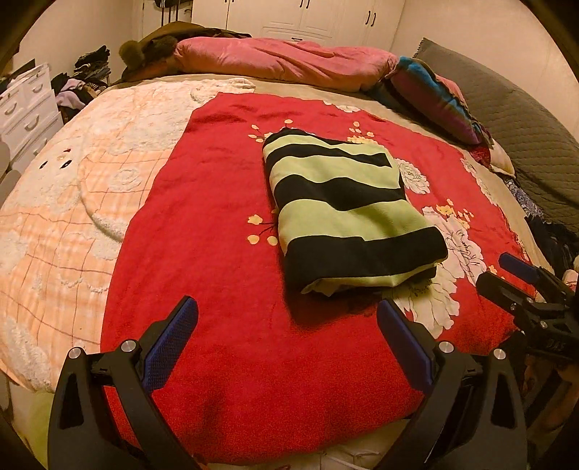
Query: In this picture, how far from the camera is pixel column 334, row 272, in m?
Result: It's roughly 0.179 metres from the lens.
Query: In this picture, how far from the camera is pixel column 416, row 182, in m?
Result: It's roughly 0.403 metres from the lens.
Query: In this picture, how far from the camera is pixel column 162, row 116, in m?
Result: It's roughly 0.415 metres from the lens.
